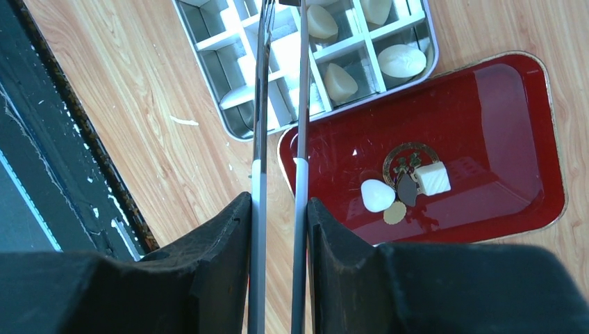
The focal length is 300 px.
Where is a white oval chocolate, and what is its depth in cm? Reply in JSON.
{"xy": [377, 195], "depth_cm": 29.1}
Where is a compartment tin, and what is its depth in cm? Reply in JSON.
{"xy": [209, 43], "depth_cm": 24.8}
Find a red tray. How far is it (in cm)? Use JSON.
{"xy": [486, 125], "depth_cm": 27.6}
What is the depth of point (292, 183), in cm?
31.3
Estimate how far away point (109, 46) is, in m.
0.32
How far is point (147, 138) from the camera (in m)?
0.34
